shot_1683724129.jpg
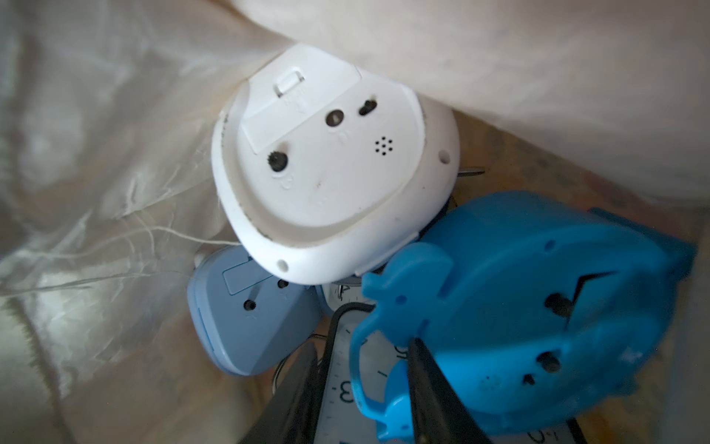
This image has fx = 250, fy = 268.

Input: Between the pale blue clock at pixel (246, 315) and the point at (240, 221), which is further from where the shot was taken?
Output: The pale blue clock at pixel (246, 315).
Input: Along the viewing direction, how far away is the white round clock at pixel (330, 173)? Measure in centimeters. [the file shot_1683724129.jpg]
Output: Around 9.4 cm.
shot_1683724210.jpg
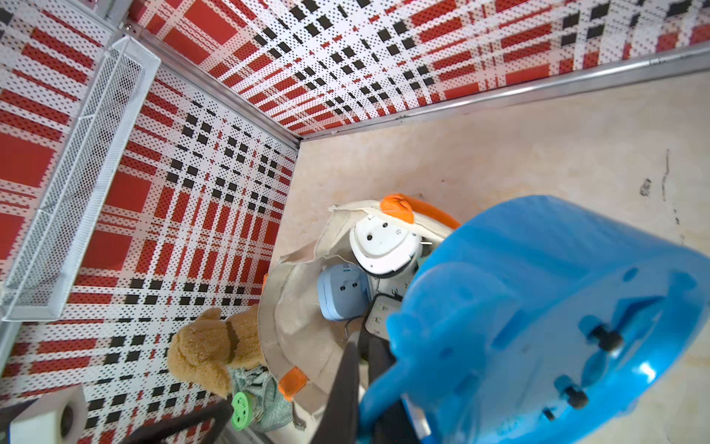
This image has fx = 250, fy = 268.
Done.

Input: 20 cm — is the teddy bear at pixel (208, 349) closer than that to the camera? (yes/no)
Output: No.
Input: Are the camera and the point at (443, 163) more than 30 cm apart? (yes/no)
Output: Yes.
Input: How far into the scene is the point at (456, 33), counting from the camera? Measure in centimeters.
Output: Around 41.3 cm.
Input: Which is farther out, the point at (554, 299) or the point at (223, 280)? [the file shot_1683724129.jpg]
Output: The point at (223, 280).
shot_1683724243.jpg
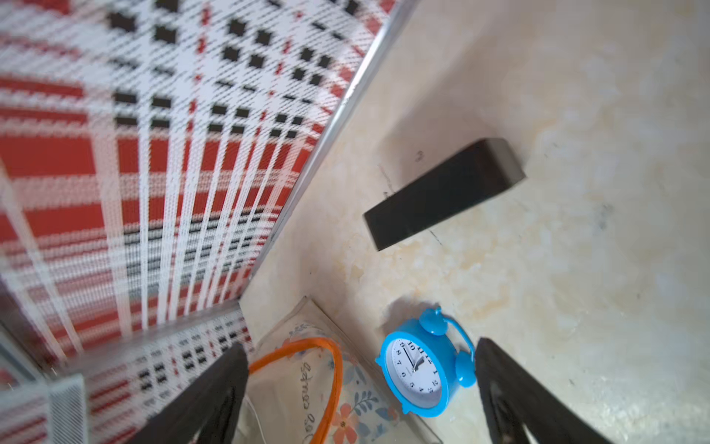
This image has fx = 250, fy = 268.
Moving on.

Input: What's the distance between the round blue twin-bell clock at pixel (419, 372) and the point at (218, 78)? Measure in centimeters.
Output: Around 45.8 cm.
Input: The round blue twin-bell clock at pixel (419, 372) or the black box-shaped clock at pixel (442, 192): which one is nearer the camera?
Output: The black box-shaped clock.
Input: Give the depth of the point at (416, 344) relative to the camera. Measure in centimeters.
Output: Around 31.5 cm.
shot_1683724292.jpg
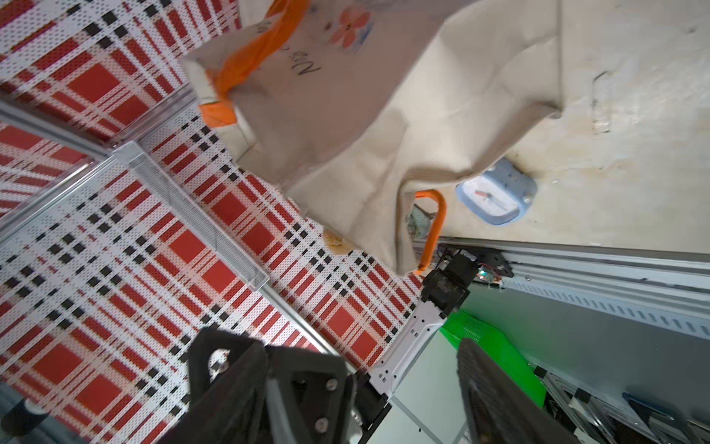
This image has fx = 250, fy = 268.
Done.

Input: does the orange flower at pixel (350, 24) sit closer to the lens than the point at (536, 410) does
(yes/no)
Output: No.
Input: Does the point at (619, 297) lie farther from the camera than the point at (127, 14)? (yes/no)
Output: No.
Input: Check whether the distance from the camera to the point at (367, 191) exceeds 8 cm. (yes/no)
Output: Yes.
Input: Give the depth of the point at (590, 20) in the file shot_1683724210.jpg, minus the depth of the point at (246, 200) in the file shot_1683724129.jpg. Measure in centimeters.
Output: 25.9 cm.
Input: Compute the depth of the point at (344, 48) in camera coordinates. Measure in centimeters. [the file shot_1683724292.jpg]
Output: Around 19.1 cm.
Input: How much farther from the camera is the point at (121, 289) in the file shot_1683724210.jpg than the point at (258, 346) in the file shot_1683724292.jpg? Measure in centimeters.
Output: 41.7 cm.
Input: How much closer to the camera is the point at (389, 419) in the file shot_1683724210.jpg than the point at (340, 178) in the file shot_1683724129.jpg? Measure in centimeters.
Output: 2.9 cm.
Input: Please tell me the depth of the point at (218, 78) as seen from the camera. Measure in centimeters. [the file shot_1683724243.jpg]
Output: Around 33.3 cm.
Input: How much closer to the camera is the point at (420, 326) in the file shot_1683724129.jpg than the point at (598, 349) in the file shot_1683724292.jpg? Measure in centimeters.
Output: 38.7 cm.
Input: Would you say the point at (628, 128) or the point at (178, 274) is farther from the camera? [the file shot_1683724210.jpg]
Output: The point at (178, 274).
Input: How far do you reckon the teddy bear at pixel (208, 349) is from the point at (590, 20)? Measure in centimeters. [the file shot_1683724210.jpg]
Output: Around 81.2 cm.
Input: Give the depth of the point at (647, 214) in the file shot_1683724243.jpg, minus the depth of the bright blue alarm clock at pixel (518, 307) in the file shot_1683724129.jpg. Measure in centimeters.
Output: 11.0 cm.
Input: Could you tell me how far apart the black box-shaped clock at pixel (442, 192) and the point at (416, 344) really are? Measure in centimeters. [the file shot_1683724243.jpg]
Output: Around 20.1 cm.
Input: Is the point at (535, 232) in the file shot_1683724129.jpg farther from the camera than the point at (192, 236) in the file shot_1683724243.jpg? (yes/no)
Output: No.
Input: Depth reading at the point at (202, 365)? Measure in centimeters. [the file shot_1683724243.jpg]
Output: Around 77.7 cm.
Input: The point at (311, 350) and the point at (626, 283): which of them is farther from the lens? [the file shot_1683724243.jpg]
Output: The point at (311, 350).
